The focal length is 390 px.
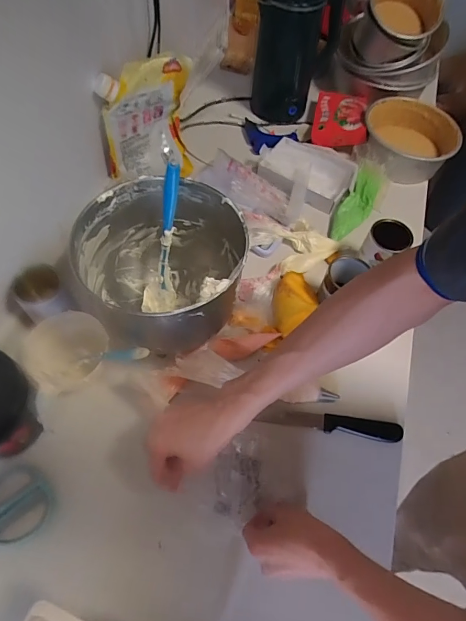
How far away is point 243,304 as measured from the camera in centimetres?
66.3

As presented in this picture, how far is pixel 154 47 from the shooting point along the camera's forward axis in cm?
73.3

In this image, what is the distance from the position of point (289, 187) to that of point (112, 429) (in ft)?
1.986

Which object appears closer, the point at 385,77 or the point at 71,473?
the point at 71,473

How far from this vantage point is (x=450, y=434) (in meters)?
1.364

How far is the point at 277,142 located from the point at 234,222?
1.429ft

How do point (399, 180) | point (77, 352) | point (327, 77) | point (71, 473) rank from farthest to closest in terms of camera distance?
point (327, 77), point (399, 180), point (77, 352), point (71, 473)

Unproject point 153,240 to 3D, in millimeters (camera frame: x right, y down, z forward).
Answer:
(-135, -119, 661)

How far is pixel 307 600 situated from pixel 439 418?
3.550 feet

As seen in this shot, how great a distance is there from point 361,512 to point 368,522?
0.018 meters

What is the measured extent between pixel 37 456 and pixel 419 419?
1.274 metres

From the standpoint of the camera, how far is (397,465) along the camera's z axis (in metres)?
0.604

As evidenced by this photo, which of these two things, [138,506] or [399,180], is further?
[399,180]

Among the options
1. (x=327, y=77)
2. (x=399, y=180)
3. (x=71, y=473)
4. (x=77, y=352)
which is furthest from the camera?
(x=327, y=77)

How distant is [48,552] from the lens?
505 millimetres

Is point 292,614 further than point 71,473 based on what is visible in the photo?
No

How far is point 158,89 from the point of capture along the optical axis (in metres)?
0.705

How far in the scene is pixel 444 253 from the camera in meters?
0.306

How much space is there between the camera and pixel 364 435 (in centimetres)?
59.9

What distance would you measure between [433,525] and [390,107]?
888 millimetres

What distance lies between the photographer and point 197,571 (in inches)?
20.33

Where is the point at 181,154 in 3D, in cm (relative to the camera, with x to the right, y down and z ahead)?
(-11.1, -33.5, 84.0)

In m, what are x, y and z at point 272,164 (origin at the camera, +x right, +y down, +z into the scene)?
(0.090, -0.333, 0.891)
